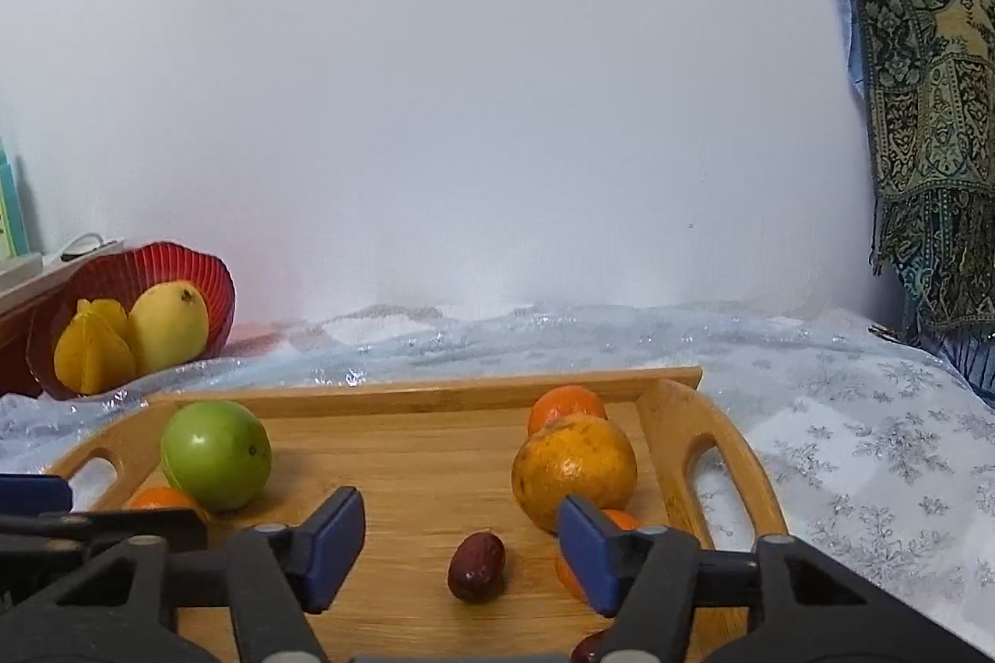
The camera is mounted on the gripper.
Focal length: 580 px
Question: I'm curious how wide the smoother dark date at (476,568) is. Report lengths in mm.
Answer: About 21 millimeters.

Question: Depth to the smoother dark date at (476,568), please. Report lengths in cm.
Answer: 21.0 centimeters, roughly.

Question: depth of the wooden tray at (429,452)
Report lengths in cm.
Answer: Looks like 31.6 centimeters.

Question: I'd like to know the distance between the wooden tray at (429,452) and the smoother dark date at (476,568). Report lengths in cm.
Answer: Somewhere around 11.2 centimeters.

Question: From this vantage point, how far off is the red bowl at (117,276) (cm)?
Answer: Approximately 53.9 centimeters.

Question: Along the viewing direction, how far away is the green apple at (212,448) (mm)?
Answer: Estimated at 256 millimeters.

